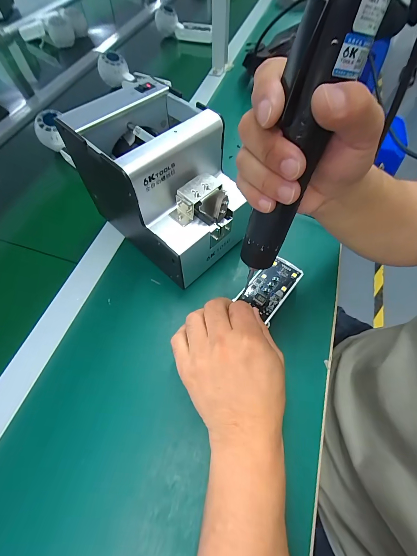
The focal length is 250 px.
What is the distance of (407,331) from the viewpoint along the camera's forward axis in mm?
283

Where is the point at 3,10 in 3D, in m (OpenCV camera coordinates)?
(-0.620, -0.809, 0.766)

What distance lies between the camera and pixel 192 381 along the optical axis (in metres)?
0.206

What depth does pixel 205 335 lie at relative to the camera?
215 mm

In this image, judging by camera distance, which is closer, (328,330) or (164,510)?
(164,510)

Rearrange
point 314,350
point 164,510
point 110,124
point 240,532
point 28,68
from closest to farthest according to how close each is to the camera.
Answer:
point 240,532 < point 164,510 < point 110,124 < point 314,350 < point 28,68

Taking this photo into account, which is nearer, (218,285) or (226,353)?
(226,353)

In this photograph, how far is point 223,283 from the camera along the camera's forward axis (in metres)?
0.332

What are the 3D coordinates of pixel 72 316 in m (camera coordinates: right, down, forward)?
(-0.163, 0.047, 0.305)

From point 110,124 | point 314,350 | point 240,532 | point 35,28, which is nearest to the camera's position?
point 240,532

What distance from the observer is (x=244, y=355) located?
7.50 inches

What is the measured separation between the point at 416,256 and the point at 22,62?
4.050 feet

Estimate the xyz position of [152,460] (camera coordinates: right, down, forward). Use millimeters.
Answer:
(-53, 173, 240)

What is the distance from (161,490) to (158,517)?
0.058 feet

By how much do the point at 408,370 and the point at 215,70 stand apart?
26.89 inches

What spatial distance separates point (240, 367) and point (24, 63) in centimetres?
119.7

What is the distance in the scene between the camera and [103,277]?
0.329 metres

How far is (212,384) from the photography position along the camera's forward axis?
19.6cm

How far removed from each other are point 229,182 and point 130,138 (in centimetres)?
12.7

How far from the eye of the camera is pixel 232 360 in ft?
0.629

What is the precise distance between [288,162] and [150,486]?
290 mm

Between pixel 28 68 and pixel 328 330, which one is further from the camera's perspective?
pixel 28 68

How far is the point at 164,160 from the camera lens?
236 millimetres
